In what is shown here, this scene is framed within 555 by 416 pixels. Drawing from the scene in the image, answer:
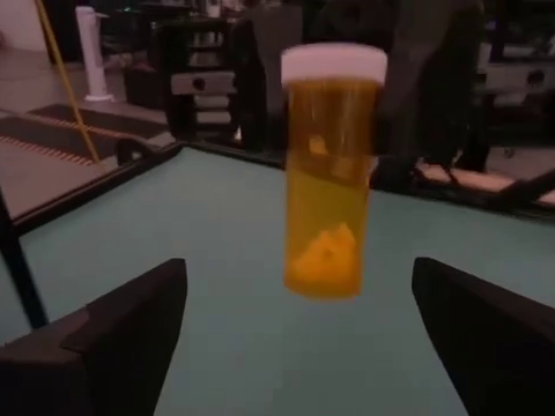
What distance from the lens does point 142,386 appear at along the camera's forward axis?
7.8cm

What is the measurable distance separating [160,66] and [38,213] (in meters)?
0.35

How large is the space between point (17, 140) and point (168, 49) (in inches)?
140.17

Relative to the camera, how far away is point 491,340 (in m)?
0.08

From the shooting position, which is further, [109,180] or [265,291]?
[109,180]

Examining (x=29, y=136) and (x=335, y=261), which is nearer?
(x=335, y=261)

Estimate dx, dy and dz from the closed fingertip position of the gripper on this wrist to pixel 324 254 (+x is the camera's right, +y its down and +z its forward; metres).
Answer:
(0.005, -0.008, -0.010)

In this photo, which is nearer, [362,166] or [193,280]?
[362,166]

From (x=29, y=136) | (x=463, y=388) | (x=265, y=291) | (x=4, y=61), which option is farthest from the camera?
(x=4, y=61)

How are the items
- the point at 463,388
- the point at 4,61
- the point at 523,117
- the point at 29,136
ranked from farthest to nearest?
the point at 4,61 → the point at 29,136 → the point at 523,117 → the point at 463,388

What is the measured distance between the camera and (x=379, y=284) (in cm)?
37.9

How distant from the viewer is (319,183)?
0.324 feet

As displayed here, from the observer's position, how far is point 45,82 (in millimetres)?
4650

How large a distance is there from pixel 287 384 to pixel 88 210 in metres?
0.34

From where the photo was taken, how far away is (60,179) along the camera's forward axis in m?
2.43

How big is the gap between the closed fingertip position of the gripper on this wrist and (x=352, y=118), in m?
0.05

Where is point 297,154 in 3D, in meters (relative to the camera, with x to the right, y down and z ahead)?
(0.005, -0.014, 0.101)

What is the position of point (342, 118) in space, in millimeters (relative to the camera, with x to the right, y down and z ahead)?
(16, -23, 95)

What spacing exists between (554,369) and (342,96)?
7.0cm

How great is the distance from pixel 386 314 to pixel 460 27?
26.3 centimetres

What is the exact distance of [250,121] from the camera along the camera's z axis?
0.566 ft

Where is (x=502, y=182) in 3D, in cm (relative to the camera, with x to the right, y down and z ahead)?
(33.8, -3.9, 57.0)

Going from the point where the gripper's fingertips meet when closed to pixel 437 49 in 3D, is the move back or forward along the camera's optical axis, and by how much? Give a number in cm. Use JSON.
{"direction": "forward", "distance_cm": 2.3}

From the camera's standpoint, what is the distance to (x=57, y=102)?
13.150ft

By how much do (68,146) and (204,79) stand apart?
3.24 m

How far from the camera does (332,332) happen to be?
0.32m

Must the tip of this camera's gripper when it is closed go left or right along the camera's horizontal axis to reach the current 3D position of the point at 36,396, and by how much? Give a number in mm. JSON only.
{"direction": "left", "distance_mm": 39}
